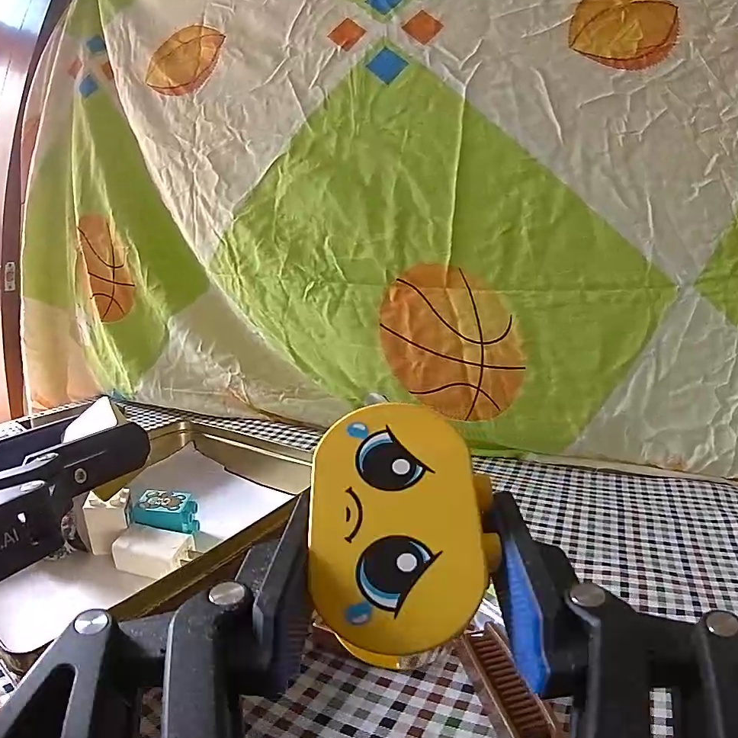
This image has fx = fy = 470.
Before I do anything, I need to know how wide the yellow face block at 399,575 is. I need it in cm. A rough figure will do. Best guess: 4 centimeters.
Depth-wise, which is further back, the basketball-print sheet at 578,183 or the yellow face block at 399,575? I'd go with the basketball-print sheet.
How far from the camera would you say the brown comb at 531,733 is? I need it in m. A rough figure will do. Roughly 0.15 meters from the viewpoint.
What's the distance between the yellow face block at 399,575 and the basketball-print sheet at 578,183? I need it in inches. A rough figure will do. Roughly 17 inches.
